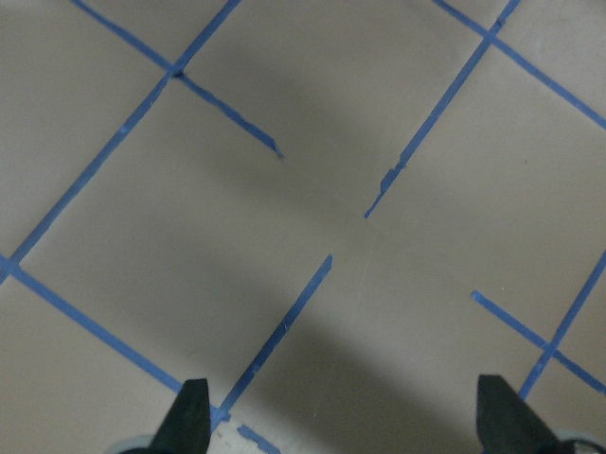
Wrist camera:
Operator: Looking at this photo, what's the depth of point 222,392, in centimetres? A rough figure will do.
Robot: 41 cm
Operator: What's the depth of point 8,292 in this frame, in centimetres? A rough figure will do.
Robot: 40 cm
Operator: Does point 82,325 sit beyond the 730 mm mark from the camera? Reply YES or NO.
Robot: NO
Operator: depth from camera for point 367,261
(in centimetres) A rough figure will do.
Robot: 44 cm
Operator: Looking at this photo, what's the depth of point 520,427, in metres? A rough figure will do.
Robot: 0.12 m
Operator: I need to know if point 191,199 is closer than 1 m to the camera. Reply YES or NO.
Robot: YES
